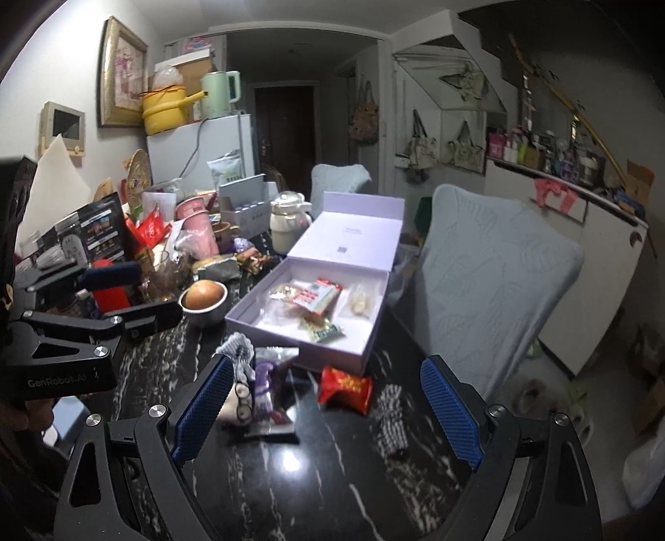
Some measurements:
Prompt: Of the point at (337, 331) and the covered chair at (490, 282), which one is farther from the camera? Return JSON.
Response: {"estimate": "covered chair at (490, 282)"}

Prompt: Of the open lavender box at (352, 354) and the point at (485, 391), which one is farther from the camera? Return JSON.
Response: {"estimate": "point at (485, 391)"}

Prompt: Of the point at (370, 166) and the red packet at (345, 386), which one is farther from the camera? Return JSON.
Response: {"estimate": "point at (370, 166)"}

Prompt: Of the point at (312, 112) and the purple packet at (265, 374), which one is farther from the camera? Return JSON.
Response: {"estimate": "point at (312, 112)"}

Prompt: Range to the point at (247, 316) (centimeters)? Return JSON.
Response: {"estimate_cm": 43.3}

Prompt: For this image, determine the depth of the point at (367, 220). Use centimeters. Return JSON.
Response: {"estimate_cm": 63.8}

